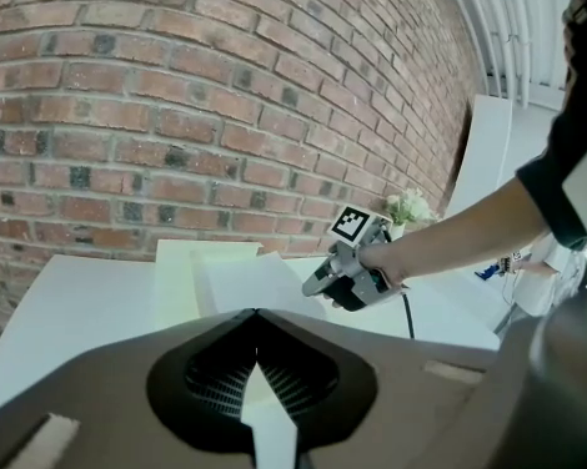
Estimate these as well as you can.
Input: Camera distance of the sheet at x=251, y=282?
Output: 0.412 meters
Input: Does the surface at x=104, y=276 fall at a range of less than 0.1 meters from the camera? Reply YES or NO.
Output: NO
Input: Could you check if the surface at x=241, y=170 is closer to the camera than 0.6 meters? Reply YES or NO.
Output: YES
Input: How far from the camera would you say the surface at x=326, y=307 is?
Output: 0.419 meters
